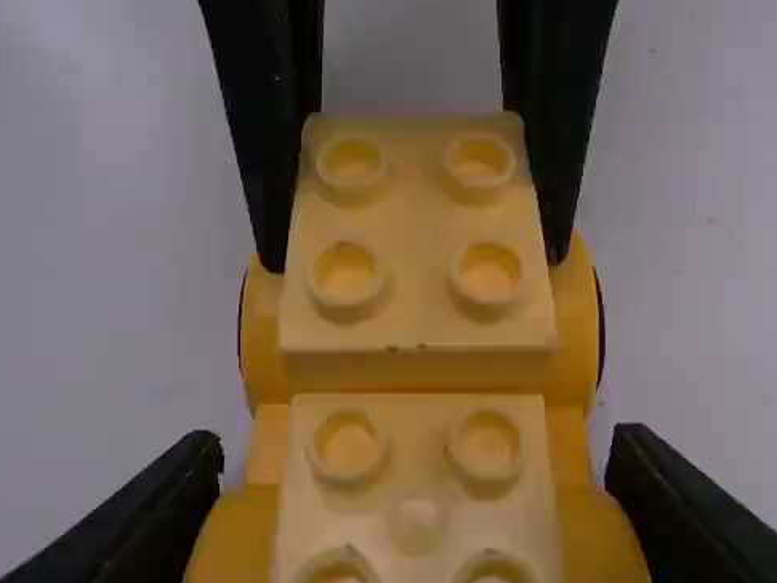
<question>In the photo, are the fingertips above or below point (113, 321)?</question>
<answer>The fingertips appear below point (113, 321) in the photo.</answer>
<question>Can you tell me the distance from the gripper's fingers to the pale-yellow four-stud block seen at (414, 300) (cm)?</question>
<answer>It measures 3.1 cm.</answer>
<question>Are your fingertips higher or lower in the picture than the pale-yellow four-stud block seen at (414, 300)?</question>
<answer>The fingertips are lower in the picture.</answer>
